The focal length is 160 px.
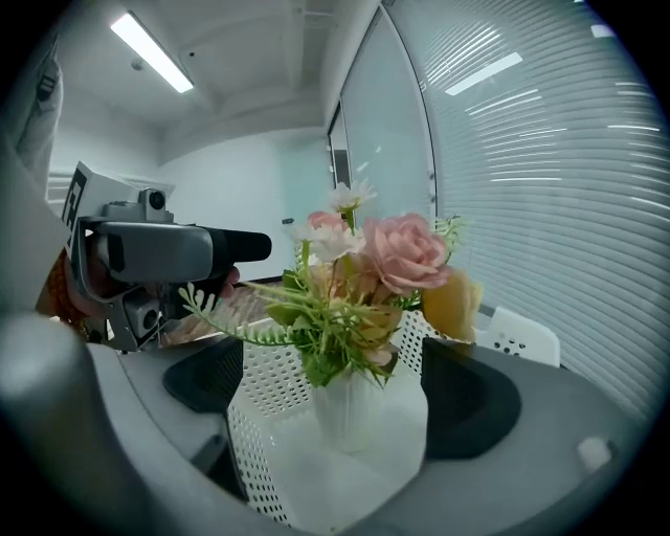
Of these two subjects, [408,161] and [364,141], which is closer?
[408,161]

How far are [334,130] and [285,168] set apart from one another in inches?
40.02

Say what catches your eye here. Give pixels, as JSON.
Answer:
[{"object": "vase", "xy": [361, 403]}]

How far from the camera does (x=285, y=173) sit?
2.358 metres

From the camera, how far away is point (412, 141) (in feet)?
2.046

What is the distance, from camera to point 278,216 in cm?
255.2

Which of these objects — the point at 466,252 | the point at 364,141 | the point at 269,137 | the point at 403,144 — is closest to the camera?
the point at 466,252

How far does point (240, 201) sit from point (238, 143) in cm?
104.8

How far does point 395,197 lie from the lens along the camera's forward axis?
0.893m

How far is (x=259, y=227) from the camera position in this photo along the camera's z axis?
2560mm

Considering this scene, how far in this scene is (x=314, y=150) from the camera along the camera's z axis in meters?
2.299

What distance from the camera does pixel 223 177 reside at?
2210 mm

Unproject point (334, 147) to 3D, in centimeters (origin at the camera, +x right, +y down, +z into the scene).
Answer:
(0.6, -193.1, 221.2)

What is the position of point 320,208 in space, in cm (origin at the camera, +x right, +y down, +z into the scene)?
(-22.7, -97.8, 261.0)

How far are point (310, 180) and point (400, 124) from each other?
6.737 feet

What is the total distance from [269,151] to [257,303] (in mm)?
2526

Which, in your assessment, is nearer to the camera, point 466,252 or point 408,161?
point 466,252

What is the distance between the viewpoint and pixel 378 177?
3.352 feet
